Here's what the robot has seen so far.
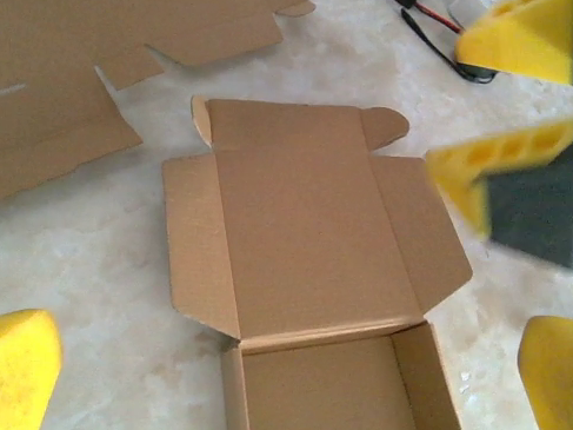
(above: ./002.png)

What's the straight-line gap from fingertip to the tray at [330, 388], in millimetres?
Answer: 290 millimetres
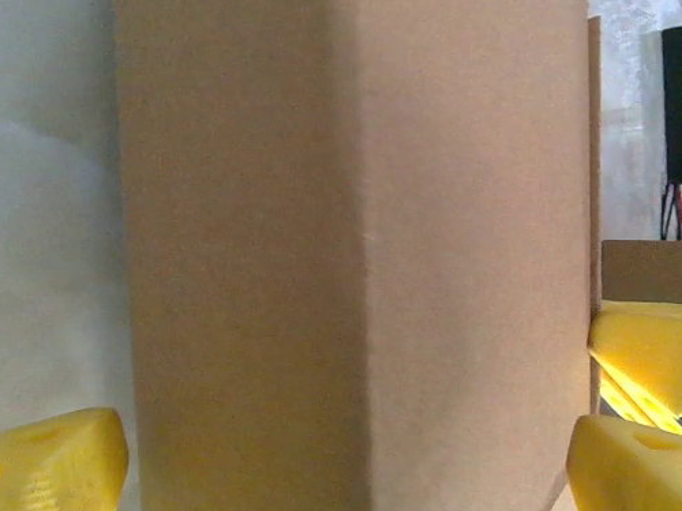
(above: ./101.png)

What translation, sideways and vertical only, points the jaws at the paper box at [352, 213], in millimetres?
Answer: 0 millimetres to the right; 45 millimetres up
